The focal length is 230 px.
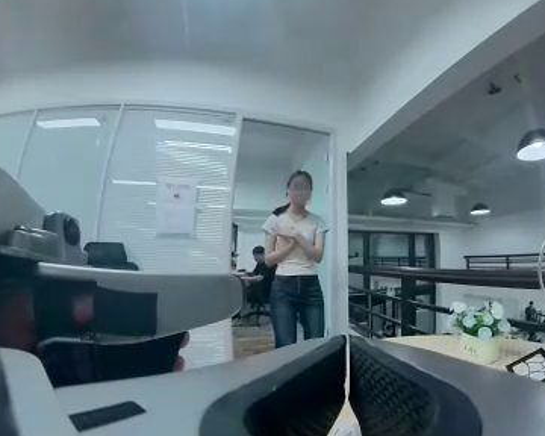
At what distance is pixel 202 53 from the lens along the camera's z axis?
6.842 feet

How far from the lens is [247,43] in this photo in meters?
2.137

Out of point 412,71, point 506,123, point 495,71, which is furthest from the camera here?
point 506,123

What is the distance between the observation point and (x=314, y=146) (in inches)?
91.80

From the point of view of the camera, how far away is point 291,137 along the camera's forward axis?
2240 mm

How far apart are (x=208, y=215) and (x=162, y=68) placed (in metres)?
1.484

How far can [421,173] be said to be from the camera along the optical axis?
411.2 centimetres

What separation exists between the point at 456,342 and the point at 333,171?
69.08 inches

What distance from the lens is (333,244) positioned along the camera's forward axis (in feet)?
6.392

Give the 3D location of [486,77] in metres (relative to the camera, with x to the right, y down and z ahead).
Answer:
(2.167, -1.633, 1.550)

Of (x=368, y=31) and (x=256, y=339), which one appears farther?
(x=256, y=339)

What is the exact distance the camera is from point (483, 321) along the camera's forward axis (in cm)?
38.4

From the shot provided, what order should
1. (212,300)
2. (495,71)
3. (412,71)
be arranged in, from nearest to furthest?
1. (212,300)
2. (412,71)
3. (495,71)

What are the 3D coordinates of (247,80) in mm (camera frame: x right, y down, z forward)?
(-300, -1302, 2118)

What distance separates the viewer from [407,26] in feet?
4.084

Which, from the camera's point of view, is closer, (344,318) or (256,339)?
(344,318)

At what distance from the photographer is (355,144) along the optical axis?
2021 mm

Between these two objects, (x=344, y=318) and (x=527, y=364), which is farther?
(x=344, y=318)

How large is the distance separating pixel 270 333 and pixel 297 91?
298.8 centimetres

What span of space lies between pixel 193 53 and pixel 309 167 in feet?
5.570

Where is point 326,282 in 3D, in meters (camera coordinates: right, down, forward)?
(0.464, 0.585, 1.989)

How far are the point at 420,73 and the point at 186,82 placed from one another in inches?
77.58

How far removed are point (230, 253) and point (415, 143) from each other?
3.349m
